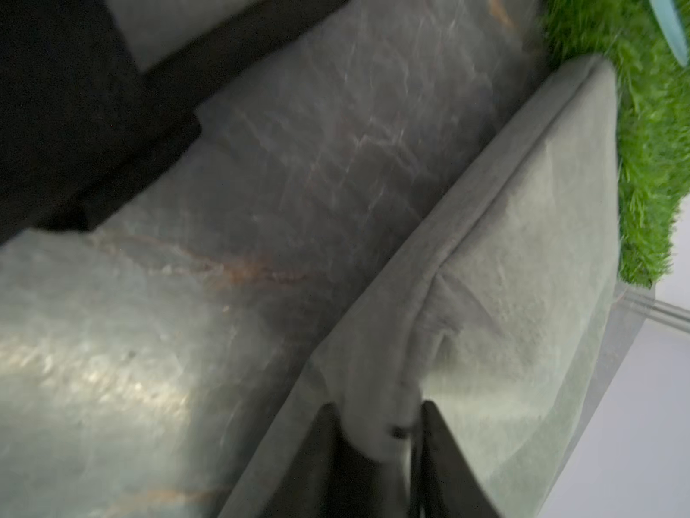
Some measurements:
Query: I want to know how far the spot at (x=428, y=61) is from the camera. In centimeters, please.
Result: The camera is 13.1 centimeters from the spot at (x=428, y=61).
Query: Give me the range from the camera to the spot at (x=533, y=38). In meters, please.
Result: 0.156 meters, roughly.
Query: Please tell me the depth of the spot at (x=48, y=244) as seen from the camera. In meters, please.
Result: Looks like 0.092 meters.
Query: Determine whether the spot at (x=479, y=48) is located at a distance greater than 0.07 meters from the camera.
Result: yes
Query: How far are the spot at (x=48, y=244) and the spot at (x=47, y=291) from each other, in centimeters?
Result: 1.4 centimeters
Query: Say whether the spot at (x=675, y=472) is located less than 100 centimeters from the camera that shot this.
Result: yes
